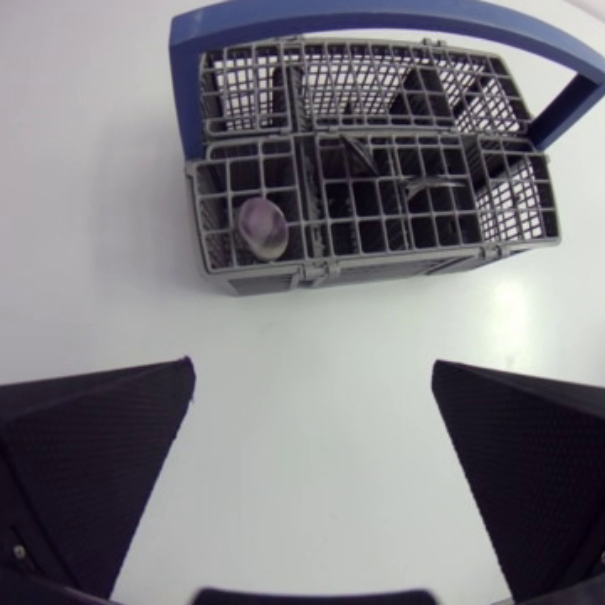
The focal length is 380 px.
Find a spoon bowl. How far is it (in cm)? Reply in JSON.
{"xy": [263, 222], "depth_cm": 16.3}
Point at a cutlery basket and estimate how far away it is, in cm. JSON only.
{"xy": [363, 185], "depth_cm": 19.8}
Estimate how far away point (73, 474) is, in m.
0.05
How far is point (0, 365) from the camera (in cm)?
26.1
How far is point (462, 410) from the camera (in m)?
0.09
